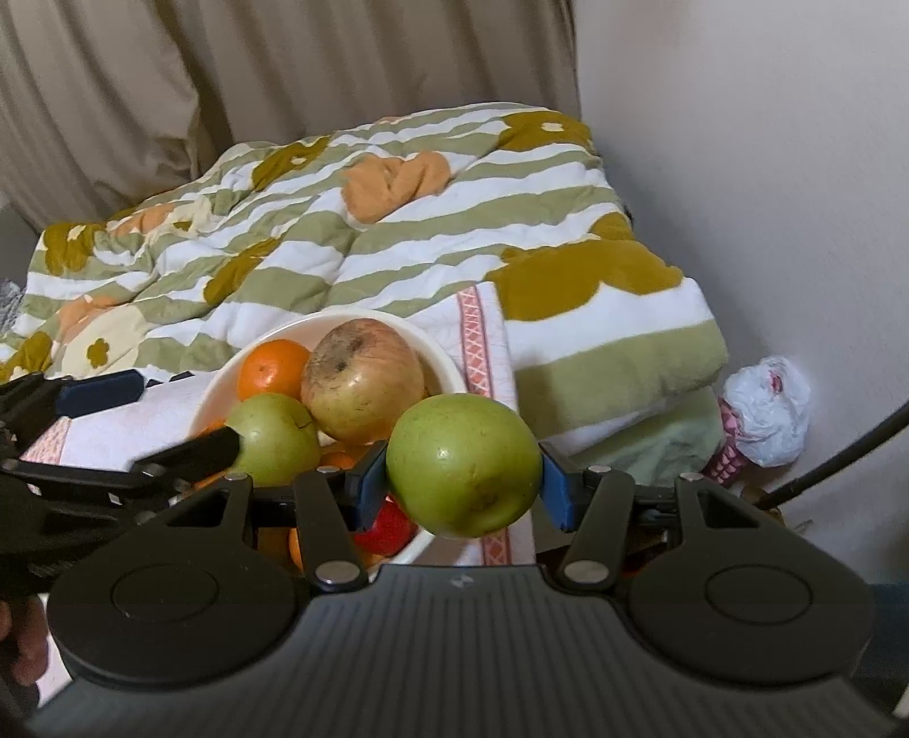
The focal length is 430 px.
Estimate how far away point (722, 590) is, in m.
0.05
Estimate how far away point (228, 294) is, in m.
0.68
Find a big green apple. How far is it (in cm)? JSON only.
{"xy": [463, 465], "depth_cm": 10.8}
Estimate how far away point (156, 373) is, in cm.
57.7
